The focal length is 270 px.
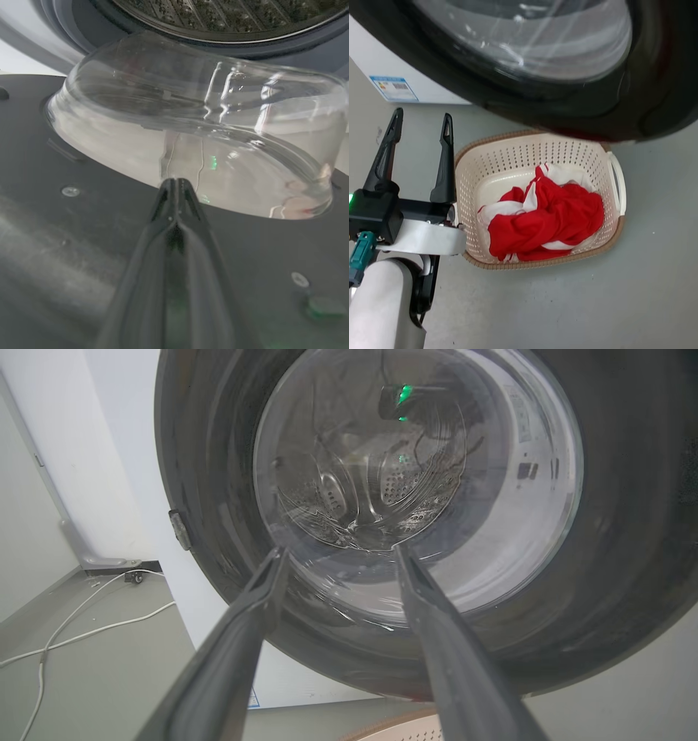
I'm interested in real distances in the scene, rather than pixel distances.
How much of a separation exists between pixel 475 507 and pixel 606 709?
0.560m

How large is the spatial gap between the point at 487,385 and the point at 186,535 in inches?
15.53

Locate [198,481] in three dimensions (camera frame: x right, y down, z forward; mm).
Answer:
(-161, -62, 288)

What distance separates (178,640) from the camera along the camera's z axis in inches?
29.34

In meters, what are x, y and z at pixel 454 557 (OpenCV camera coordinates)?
(0.164, 0.030, 0.408)

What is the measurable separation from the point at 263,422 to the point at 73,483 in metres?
1.012

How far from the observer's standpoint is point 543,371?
0.846 feet

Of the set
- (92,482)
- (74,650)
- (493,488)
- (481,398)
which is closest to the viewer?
(481,398)

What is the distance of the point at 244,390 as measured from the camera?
0.265 m

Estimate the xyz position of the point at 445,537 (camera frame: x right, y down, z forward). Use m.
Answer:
(0.155, 0.001, 0.424)

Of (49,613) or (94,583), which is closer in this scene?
(49,613)

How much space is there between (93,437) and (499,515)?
114.0 centimetres

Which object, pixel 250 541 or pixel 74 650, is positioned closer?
pixel 250 541

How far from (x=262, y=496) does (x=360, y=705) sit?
18.84 inches

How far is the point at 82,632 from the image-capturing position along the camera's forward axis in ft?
2.554

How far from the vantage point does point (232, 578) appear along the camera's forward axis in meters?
0.344

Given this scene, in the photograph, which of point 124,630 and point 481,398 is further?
point 124,630

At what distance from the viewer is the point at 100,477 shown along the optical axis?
86.5 centimetres

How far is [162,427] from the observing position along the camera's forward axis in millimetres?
260

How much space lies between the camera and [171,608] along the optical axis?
86.0cm

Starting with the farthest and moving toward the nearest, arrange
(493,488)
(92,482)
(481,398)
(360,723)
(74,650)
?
(92,482) > (74,650) > (360,723) > (493,488) > (481,398)

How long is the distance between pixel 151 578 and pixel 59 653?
0.361 metres

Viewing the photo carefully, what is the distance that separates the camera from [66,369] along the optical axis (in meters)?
0.709
